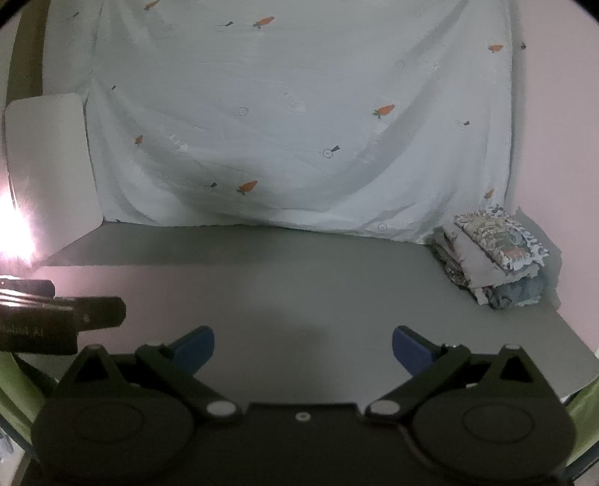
By my estimate, pixel <352, 22> is 21.7 in from the camera.
Looking through the camera, pixel <423, 318> is about 22.2 in away.
In this image, the depth of pixel <317, 58> is roughly 24.2 in.
